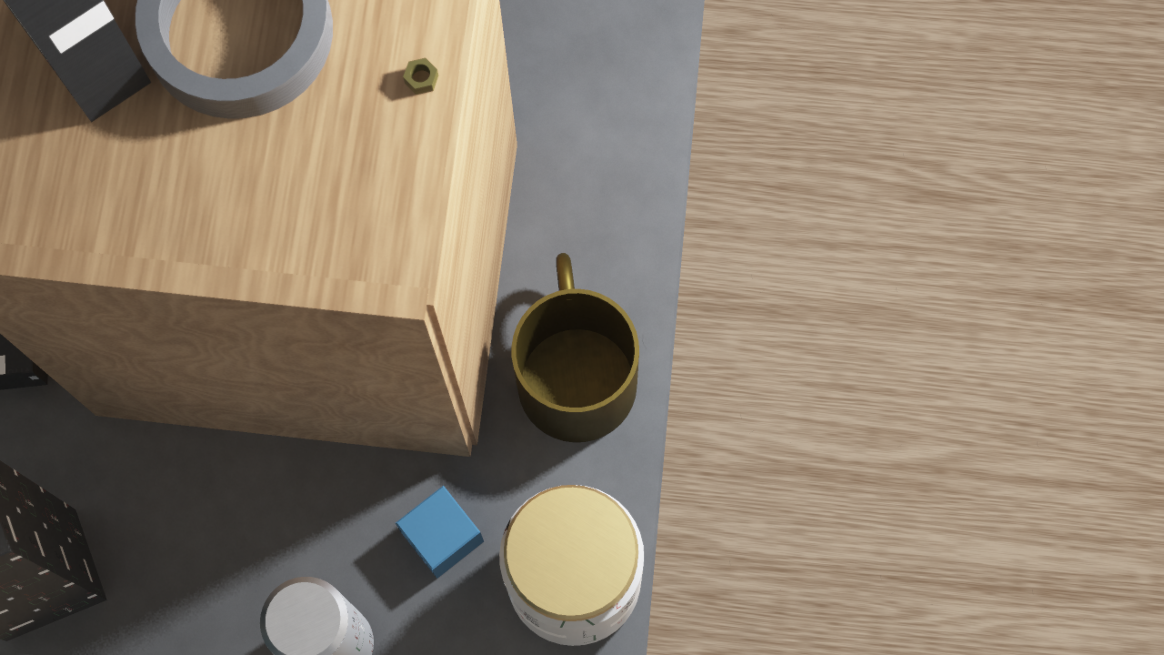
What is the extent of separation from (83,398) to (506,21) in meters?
0.410

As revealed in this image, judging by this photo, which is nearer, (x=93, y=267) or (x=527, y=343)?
(x=93, y=267)

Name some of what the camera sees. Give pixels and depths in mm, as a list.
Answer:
- nut (416, 67): 964 mm
- cube (440, 531): 1196 mm

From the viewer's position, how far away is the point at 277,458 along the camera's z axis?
1252mm

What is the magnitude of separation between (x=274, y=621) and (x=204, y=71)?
334 mm

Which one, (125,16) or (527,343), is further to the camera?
(527,343)

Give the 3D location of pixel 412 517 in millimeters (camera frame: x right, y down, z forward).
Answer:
(-112, 125, 1199)

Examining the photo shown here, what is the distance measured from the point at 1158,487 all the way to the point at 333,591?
1210 mm

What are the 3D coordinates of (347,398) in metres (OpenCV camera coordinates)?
(-0.144, 0.043, 1.120)

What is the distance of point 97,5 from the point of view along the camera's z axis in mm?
876

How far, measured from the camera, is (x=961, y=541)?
6.559ft

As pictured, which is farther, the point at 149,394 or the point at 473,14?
the point at 149,394

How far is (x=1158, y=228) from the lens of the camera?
2.097m

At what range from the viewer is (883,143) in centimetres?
213.0

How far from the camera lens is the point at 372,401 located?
112.2 cm

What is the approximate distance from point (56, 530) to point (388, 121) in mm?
388

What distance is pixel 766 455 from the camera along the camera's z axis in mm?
2029

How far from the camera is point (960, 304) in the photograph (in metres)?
2.074
